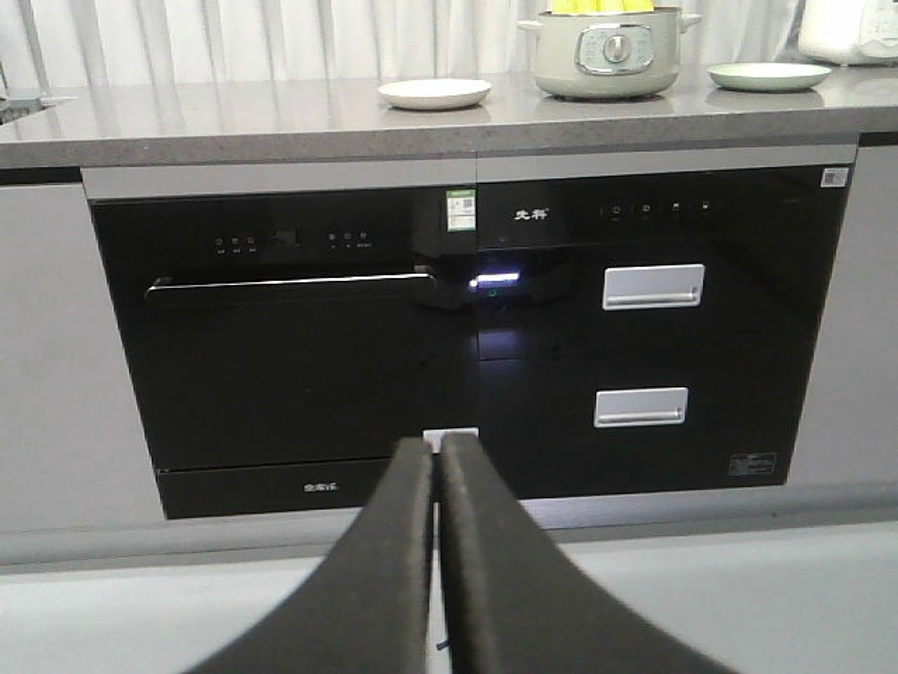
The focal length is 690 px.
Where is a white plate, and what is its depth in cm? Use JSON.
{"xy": [410, 98], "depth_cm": 111.5}
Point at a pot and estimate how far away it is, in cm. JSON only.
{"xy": [604, 55], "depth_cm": 108.3}
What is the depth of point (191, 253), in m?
1.117
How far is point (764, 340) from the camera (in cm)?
119.8
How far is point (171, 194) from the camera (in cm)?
107.1
